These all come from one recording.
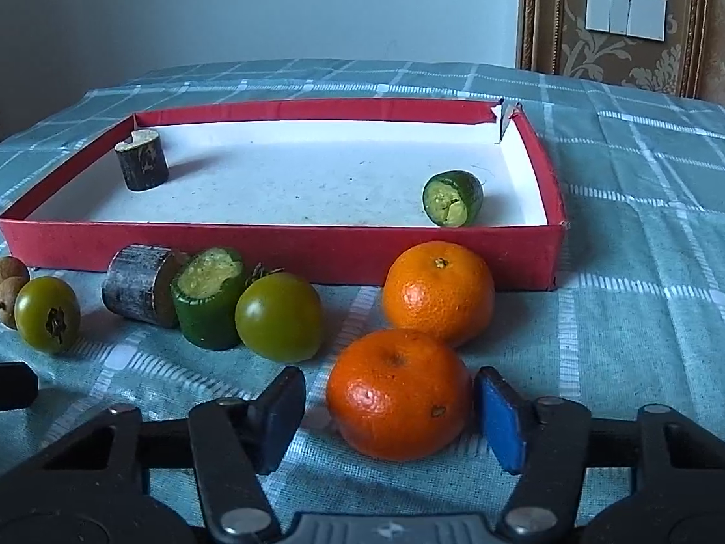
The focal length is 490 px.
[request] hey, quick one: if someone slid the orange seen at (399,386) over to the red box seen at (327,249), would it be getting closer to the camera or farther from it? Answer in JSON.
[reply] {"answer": "farther"}
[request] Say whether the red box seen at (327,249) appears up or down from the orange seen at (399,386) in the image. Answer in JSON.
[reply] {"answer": "up"}
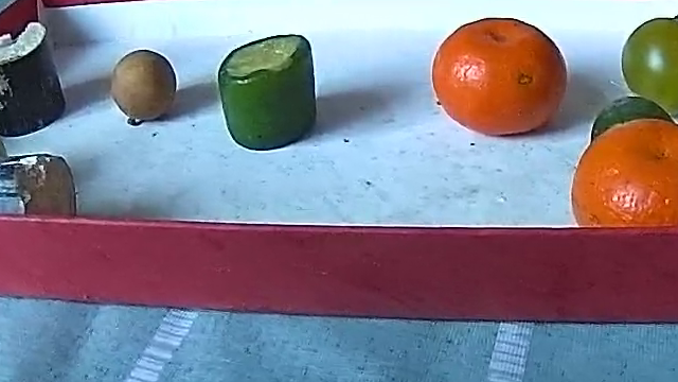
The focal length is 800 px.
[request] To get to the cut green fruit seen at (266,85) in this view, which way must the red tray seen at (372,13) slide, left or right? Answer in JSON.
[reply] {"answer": "left"}
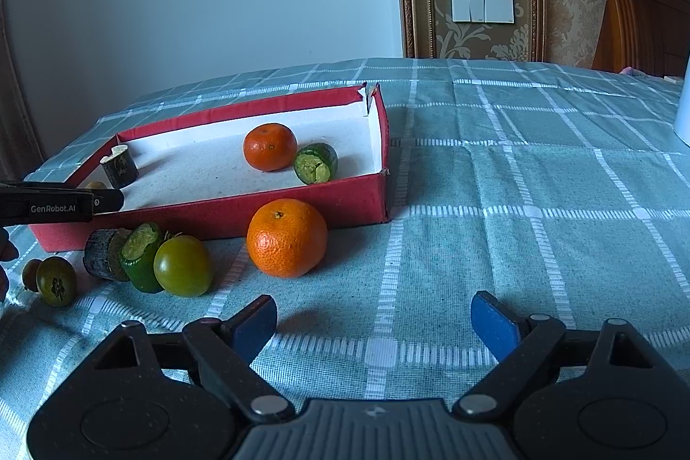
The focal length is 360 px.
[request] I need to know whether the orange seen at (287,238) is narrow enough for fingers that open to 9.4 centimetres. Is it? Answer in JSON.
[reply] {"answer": true}
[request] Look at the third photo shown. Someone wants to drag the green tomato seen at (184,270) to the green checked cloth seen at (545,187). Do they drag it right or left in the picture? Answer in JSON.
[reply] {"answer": "right"}
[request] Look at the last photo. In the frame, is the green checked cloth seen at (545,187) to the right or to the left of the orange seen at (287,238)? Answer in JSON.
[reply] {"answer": "right"}
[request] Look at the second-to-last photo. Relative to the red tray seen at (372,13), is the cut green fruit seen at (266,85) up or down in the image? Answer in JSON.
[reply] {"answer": "down"}
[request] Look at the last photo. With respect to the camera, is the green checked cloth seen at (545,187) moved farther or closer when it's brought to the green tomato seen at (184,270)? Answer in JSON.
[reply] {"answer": "closer"}
